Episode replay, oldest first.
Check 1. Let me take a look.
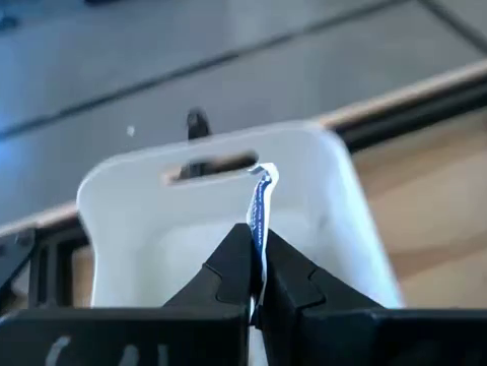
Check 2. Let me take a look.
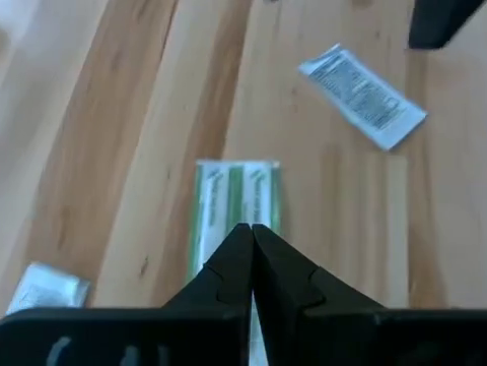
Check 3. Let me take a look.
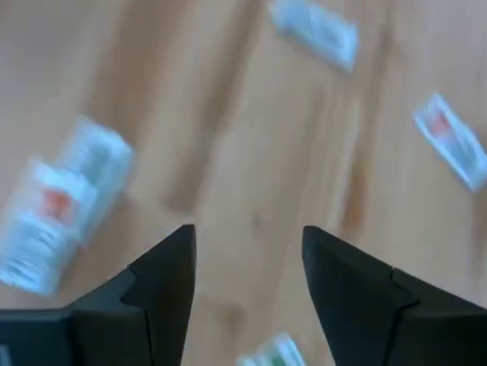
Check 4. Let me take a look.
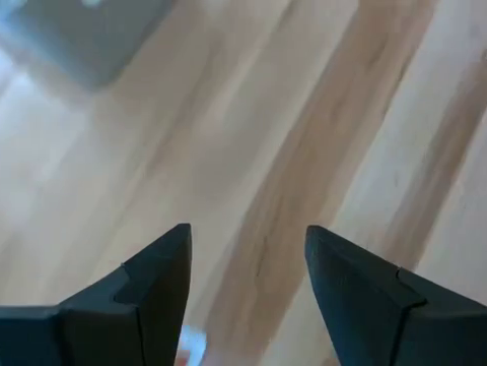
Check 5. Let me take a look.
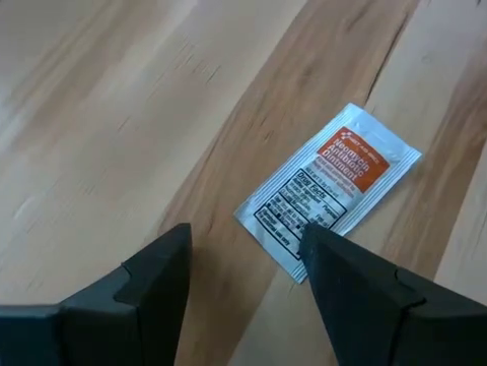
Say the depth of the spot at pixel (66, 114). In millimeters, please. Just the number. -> 122
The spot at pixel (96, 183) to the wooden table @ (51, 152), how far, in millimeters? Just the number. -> 22
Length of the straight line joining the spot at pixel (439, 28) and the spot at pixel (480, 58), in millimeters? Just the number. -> 19
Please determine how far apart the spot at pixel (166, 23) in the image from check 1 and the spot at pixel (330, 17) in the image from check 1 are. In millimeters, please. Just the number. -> 994
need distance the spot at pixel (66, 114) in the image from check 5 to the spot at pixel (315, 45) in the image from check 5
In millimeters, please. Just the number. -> 101
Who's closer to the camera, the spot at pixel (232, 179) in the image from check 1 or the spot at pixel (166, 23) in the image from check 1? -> spot at pixel (232, 179) in the image from check 1
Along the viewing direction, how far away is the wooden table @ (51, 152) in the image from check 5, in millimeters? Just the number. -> 117
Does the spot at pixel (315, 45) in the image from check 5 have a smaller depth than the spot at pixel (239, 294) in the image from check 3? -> Yes.
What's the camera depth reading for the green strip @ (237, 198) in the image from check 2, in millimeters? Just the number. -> 155
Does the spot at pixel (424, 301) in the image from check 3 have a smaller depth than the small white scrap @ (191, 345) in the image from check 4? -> Yes.
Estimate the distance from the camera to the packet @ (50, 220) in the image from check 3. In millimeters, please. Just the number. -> 171
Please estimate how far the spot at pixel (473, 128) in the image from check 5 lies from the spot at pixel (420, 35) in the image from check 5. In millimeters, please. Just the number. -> 43
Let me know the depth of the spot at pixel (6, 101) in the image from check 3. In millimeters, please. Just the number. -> 180
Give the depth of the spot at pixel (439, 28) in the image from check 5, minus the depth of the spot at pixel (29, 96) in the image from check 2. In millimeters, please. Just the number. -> -41
